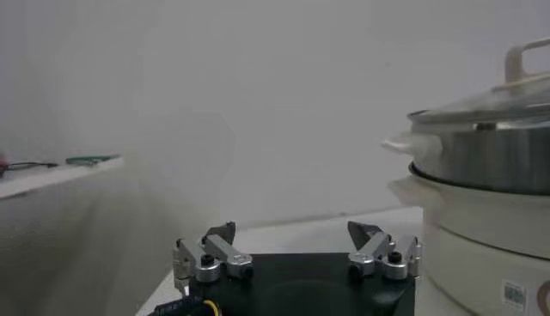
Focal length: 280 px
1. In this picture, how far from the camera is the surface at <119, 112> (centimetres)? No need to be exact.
about 66 cm
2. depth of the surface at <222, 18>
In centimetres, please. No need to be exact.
about 61 cm
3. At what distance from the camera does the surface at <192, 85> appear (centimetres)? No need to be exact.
about 64 cm
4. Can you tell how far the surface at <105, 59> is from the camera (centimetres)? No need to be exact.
about 64 cm
